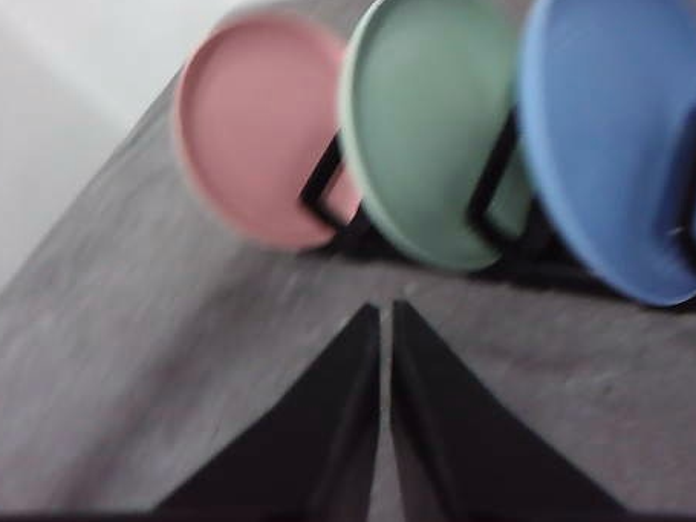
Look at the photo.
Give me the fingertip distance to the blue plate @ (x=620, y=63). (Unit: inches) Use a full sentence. Right now, the blue plate @ (x=620, y=63) is 13 inches from the gripper tips.
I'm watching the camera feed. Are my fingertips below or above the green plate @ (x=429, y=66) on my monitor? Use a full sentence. The fingertips appear below the green plate @ (x=429, y=66) in the photo.
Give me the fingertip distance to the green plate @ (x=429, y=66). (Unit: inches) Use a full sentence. Right now, the green plate @ (x=429, y=66) is 14 inches from the gripper tips.
